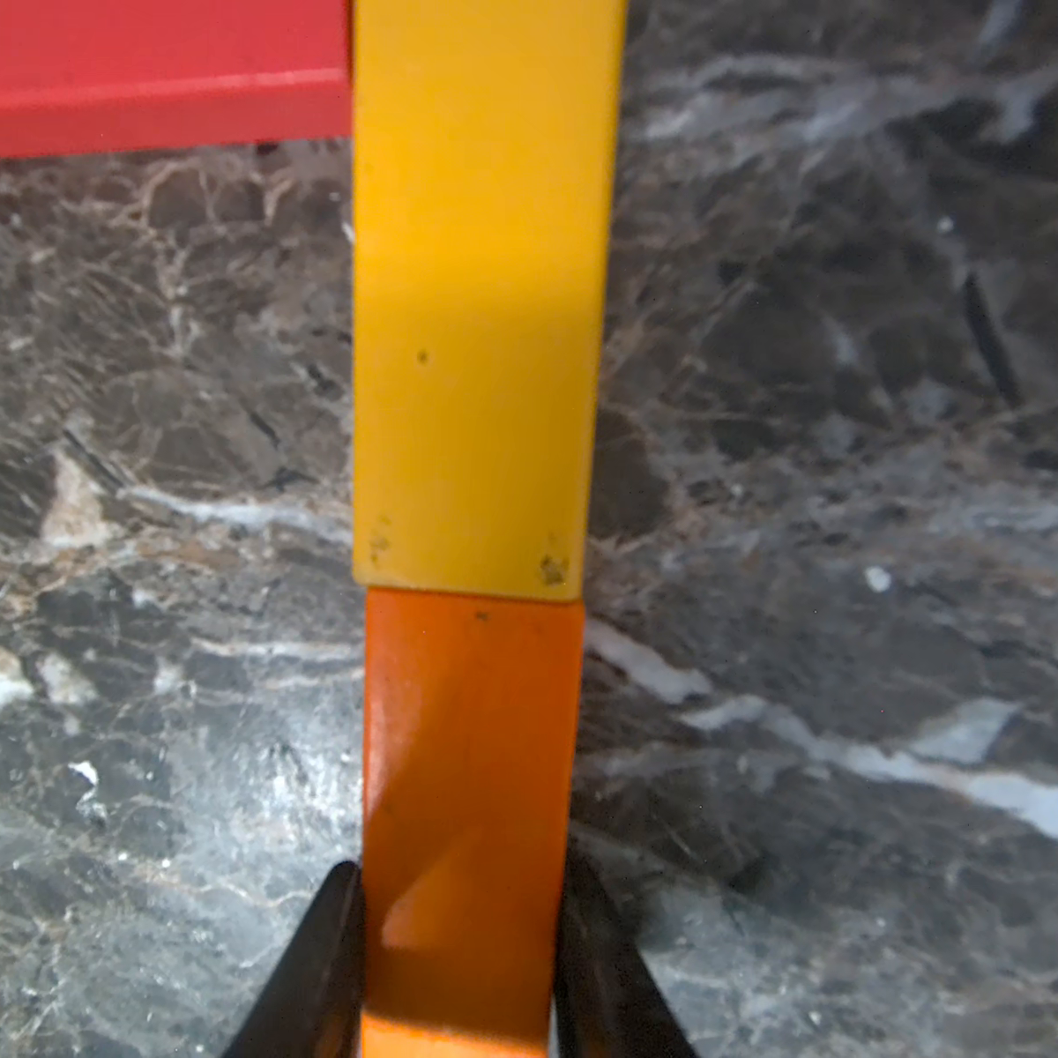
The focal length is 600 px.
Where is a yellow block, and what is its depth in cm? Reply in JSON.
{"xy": [483, 126], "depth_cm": 6.4}
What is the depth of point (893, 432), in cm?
7.8
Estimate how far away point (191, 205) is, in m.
0.086
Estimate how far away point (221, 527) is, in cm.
9.5
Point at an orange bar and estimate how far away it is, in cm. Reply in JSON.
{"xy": [472, 685], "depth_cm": 7.7}
